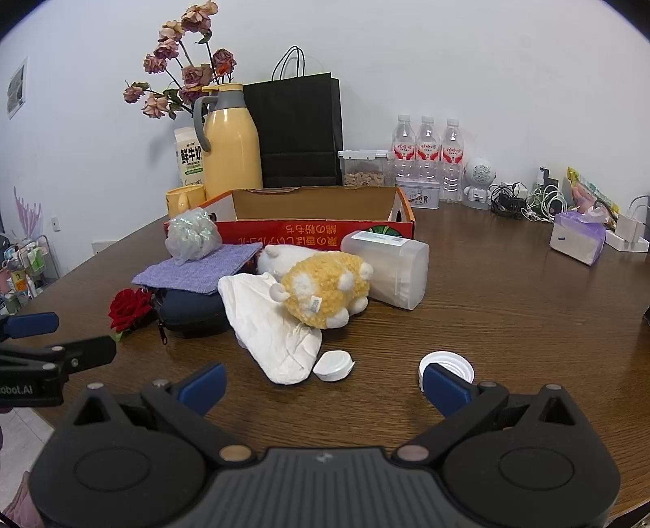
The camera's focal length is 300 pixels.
Question: Report the depth value at the surface at [514, 314]. No need to be exact. Write numbers in words.
Answer: twenty-eight centimetres

Question: Which is the far one, the surface at [345, 514] or the surface at [490, 370]?
Answer: the surface at [490, 370]

Question: The surface at [364, 395] or the surface at [80, 258]: which one is farther away from the camera?
Answer: the surface at [80, 258]

Question: Determine whether the surface at [434, 327] is positioned farther from the camera than the surface at [466, 150].
Answer: no

Question: Q: distance between the surface at [345, 514] and the surface at [364, 395]? No need to be exact. Write numbers in words.
Answer: seventeen centimetres

